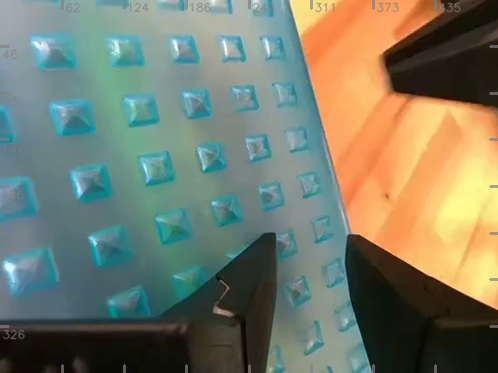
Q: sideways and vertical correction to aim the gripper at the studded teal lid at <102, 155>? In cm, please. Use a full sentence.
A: To face the studded teal lid at <102, 155> head-on, the hand should translate 5.6 centimeters left and 3.4 centimeters up.
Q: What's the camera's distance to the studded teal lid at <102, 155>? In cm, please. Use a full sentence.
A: Relative to the camera, the studded teal lid at <102, 155> sits at a depth of 8.5 centimeters.
